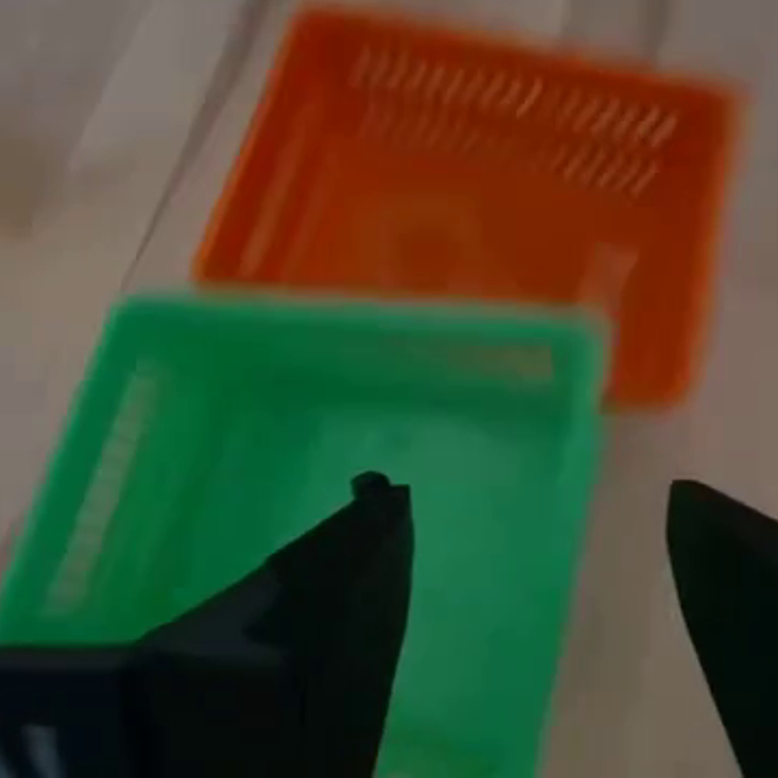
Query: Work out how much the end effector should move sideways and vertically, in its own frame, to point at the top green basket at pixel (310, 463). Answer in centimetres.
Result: 7.2 cm to the left, 5.0 cm down
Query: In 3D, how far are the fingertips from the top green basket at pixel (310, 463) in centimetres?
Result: roughly 15.3 cm
